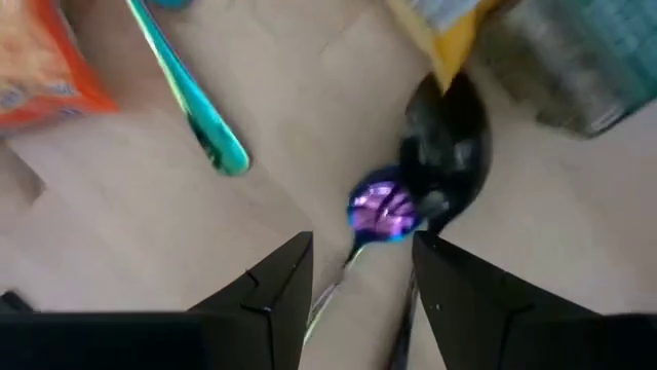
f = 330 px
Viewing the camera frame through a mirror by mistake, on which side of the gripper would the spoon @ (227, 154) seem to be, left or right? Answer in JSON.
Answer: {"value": "right"}
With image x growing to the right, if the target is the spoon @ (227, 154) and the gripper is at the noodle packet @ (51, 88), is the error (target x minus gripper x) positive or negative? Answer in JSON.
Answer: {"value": "positive"}
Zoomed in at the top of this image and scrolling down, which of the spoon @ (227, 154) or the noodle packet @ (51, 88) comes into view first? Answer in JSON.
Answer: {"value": "the noodle packet"}
